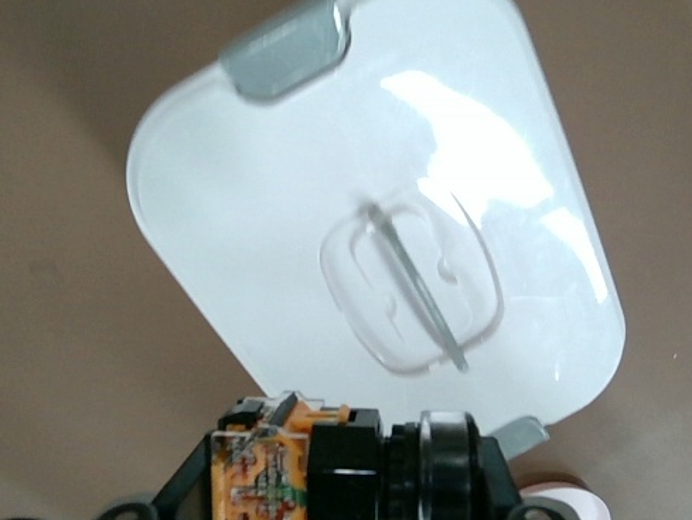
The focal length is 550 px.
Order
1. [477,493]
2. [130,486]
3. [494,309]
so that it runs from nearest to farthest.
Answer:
[477,493], [494,309], [130,486]

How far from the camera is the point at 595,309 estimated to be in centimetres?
36.2

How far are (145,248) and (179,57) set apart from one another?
0.16 m

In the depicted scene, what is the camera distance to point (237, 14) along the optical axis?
409 mm

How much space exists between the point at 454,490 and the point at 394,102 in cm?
21.8

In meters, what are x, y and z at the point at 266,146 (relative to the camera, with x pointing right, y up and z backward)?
(-0.042, 0.060, -0.295)

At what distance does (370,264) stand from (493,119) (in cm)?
10.9

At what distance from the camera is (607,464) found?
636 millimetres

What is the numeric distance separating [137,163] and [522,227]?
0.730 feet

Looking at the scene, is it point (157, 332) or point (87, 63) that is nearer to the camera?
point (87, 63)

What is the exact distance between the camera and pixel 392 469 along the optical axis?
0.13m

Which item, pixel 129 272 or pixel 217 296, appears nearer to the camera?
pixel 217 296

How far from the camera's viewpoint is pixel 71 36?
0.40 m

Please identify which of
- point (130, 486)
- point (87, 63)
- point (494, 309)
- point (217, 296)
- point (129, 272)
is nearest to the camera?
point (217, 296)

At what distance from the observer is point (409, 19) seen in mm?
278

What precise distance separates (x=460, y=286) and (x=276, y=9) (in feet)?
0.81

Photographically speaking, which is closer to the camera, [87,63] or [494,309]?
[494,309]

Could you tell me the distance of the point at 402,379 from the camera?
364 millimetres

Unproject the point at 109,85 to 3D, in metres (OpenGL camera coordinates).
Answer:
(-0.174, 0.128, -0.417)

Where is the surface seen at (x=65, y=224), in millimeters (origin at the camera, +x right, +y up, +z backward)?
(-223, 28, -452)

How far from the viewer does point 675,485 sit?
2.193 feet

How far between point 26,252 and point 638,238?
0.55 meters

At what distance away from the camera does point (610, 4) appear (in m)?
0.43
